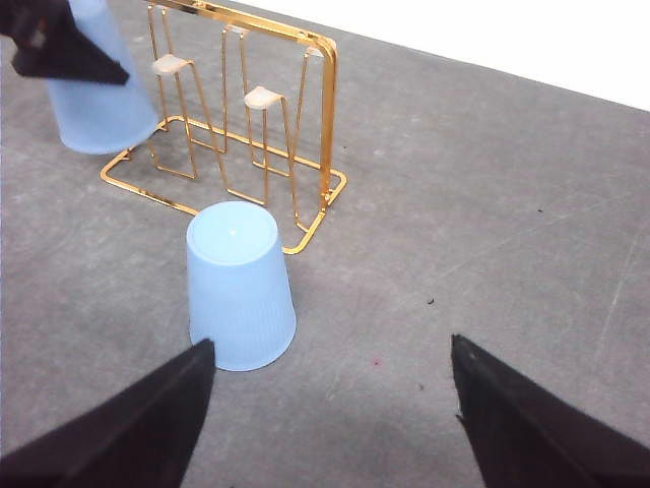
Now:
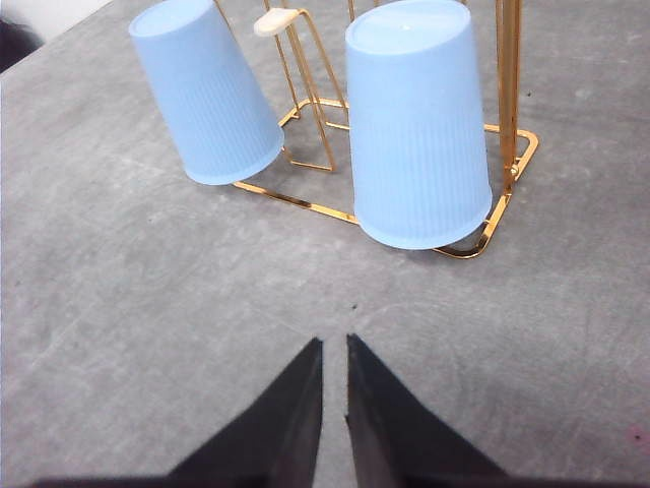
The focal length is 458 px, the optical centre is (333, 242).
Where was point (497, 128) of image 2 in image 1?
[318, 166]
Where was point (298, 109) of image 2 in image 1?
[166, 122]
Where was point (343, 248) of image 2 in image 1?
hidden
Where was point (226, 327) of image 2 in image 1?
[93, 294]
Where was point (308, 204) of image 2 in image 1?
[171, 203]
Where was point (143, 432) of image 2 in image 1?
[14, 373]
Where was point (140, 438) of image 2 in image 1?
[11, 377]
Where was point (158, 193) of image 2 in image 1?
[23, 176]
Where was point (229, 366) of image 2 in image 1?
[95, 323]
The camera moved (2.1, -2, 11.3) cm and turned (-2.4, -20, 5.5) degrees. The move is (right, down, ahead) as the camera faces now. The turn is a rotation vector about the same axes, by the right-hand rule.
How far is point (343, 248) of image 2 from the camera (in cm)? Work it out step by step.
Match in image 1: hidden, so can't triangulate
Depth by eye ≈ 32.8 cm
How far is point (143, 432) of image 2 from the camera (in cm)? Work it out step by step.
Match in image 1: (14, 373)
Lens distortion: small
Without the rotation = (14, 373) rotated by (2.4, 20, -5.5) degrees = (224, 353)
Disparity in x = 224 - 143 = 81 px
Pixels from centre = 224 - 333 = -109 px
Depth = (focal length × move right - pixels from centre × move ahead) / disparity = (458 × 2.1 - (-109) × 11.3) / 81 = (961.8 - (-1231.7)) / 81 = 2193.5 / 81 = 27.1 cm
